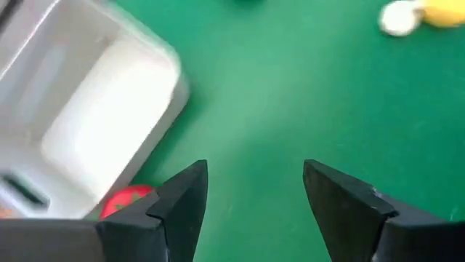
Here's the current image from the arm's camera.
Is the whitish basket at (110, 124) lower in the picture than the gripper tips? No.
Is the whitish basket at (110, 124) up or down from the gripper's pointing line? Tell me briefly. The gripper should go down.
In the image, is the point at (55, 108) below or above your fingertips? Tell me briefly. The point at (55, 108) appears above the fingertips in the image.
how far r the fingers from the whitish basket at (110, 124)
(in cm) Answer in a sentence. The whitish basket at (110, 124) sits 23.8 cm from the gripper's fingertips.
